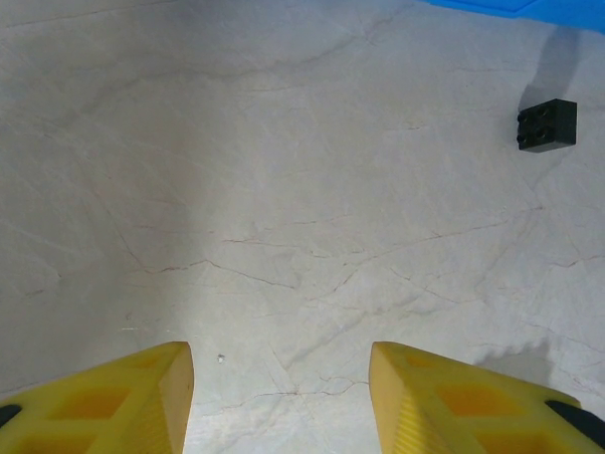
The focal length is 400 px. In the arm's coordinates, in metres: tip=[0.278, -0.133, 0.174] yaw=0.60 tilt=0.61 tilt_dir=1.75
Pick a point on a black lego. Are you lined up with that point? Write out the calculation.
Black lego: pixel (545, 125)
Going straight down, the gripper lands at: (208, 296)
Gap right in the image ≈ 0.237 m
Gap up in the image ≈ 0.116 m
Image right, in the arm's axes = (cos(yaw), sin(yaw)) = (cos(0.60), sin(0.60)) = (0.825, 0.565)
Image up, in the arm's axes = (-sin(yaw), cos(yaw)) = (-0.565, 0.825)
Move = gap right × image right + gap up × image up = 0.237 × (0.825, 0.565) + 0.116 × (-0.565, 0.825) = (0.130, 0.230) m
New position = tip + move = (0.278, -0.133) + (0.130, 0.230) = (0.408, 0.097) m
Distance to move = √(0.130² + 0.230²) = 0.264 m
Lined up (within 0.02 m)? 0.264 ≥ 0.02, so no
